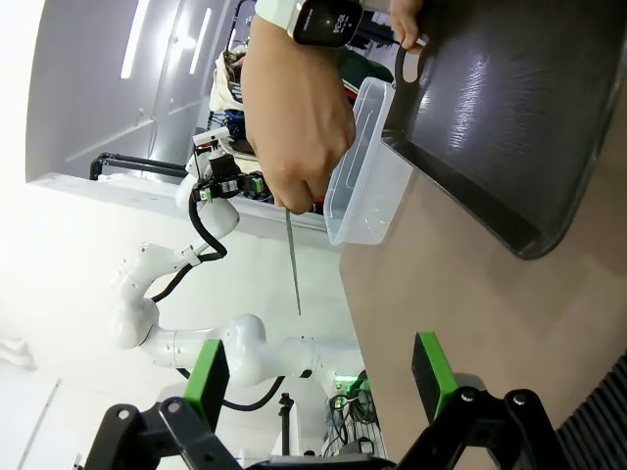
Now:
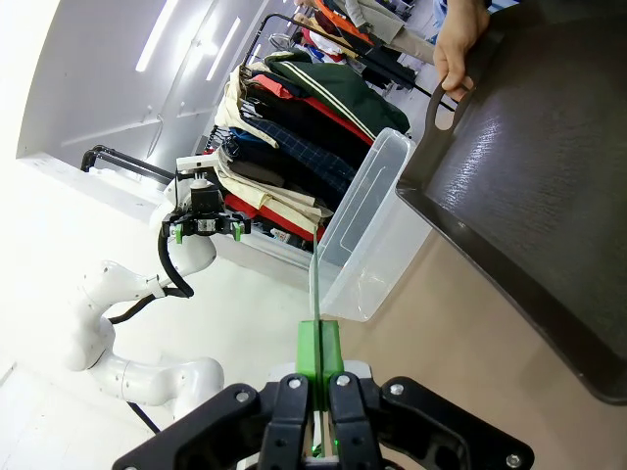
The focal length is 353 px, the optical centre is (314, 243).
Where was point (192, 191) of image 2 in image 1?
[211, 162]
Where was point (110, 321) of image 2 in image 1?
[152, 300]
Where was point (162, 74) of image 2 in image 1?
[147, 76]
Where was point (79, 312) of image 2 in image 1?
[124, 294]
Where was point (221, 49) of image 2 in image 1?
[199, 41]
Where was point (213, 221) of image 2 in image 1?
[234, 182]
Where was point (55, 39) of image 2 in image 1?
[41, 64]
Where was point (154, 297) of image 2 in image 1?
[191, 265]
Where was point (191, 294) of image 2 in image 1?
[225, 253]
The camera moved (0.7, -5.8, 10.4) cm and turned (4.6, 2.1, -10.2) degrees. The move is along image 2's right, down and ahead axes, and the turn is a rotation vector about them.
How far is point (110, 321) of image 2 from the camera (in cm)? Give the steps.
In image 1: (152, 300)
Lens distortion: too large to triangulate
Depth ~ 83.6 cm
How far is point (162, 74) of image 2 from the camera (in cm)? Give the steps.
In image 1: (147, 76)
Lens distortion: too large to triangulate
Depth ~ 316.0 cm
